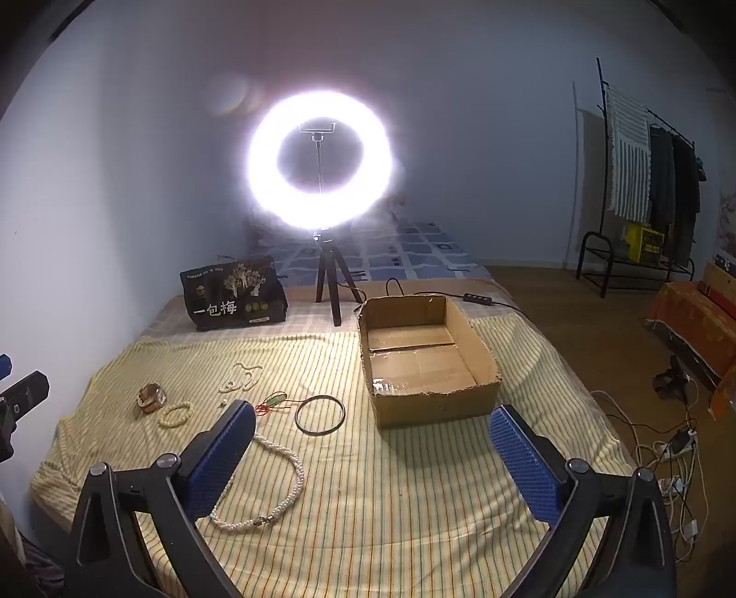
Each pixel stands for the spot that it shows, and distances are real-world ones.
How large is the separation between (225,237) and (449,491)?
4.008 feet

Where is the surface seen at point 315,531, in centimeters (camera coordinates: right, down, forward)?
(-5.6, 21.7, 22.6)

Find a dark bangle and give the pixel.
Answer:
(321, 414)

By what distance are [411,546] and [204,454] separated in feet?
0.805

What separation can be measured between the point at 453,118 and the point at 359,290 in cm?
149.7

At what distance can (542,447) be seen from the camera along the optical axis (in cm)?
7.2

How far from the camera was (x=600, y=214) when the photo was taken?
1632 millimetres

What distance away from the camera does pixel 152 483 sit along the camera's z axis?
4.9 cm

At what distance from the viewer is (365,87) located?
4.362 feet

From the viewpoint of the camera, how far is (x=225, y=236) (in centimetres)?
108.2

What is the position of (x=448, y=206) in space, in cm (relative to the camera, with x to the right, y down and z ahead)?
(51.8, -75.2, 172.9)

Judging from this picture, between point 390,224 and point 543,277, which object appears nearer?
point 390,224

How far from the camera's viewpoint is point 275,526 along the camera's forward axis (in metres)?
0.228

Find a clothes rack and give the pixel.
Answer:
(644, 184)

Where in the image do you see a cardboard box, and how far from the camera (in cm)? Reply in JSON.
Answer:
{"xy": [433, 400], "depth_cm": 31.6}

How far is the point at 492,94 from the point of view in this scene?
1300 millimetres

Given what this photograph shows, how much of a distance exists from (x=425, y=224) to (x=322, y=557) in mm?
1692

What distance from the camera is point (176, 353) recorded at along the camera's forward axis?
50.5cm

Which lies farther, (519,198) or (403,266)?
(519,198)

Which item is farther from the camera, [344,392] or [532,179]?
[532,179]
